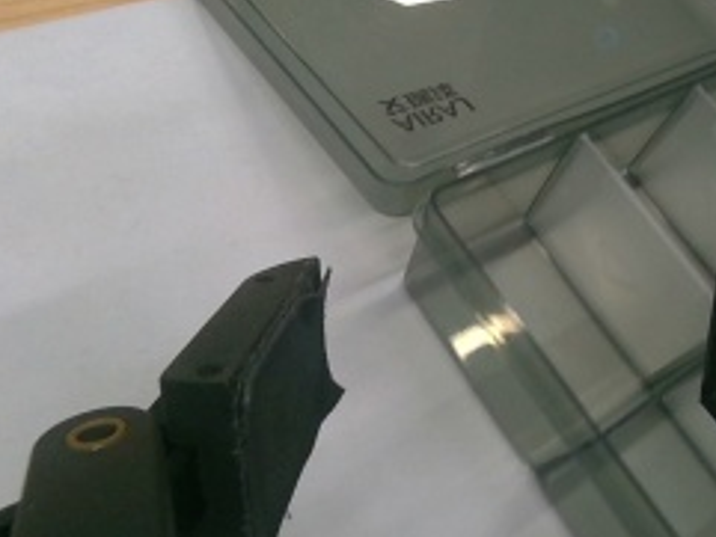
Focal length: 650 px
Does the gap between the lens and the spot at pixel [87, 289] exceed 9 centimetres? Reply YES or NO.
YES.
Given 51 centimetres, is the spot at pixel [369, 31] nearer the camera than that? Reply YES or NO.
YES.
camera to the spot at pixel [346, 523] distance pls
About 15.0 centimetres.
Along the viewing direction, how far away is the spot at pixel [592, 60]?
About 24.2 centimetres.
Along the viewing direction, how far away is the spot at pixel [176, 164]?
About 19.3 centimetres.
